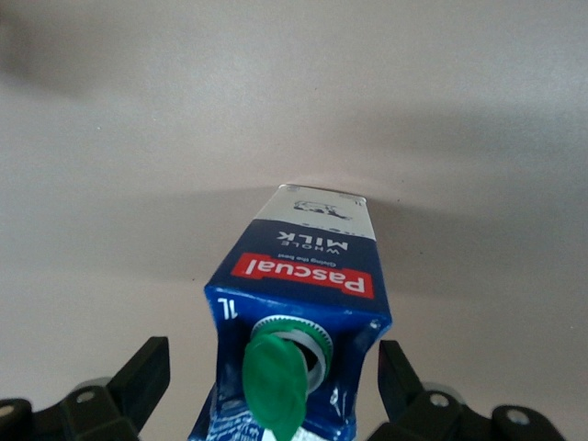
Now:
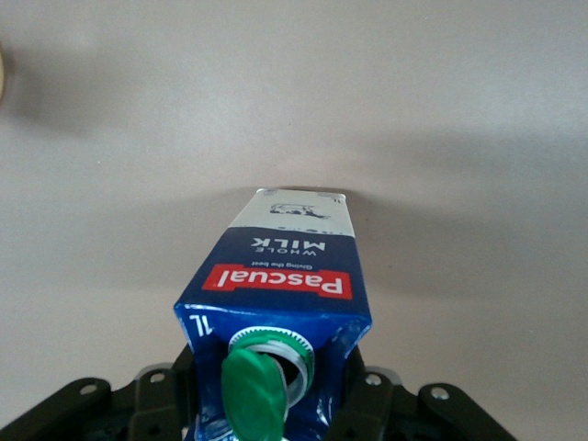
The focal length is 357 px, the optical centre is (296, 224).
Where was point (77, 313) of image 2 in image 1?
[77, 293]
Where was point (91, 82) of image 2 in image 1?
[88, 33]
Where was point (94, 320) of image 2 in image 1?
[95, 300]
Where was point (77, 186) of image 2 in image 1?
[75, 155]
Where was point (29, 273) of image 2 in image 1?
[25, 248]
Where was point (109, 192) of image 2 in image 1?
[110, 162]
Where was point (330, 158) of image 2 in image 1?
[360, 130]
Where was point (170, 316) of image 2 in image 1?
[176, 299]
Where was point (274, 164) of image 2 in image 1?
[296, 135]
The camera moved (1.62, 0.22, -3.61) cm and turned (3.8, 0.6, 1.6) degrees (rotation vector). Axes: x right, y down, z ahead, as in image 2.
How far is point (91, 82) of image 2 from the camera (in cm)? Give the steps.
Same point in image 1: (88, 33)
Lens distortion: small
With the camera's turn undone = (88, 33) rotated by (-3.8, -0.6, -1.6) degrees = (85, 67)
Shift in y = 67 - 82 = -15 px
Pixels from centre = 67 - 224 = -157 px
Depth = (focal length × move down - pixels from centre × move ahead) / shift = (357 × 0.22 - (-157) × (-3.61)) / (-15) = (78.54 - 566.77) / (-15) = -488.23 / (-15) = 32.5 cm
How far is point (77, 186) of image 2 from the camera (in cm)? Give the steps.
Same point in image 1: (75, 155)
Lens distortion: small
With the camera's turn undone = (75, 155) rotated by (-3.8, -0.6, -1.6) degrees = (71, 185)
Shift in x = 71 - 77 = -6 px, too small to triangulate
Depth by eye ≈ 36.2 cm
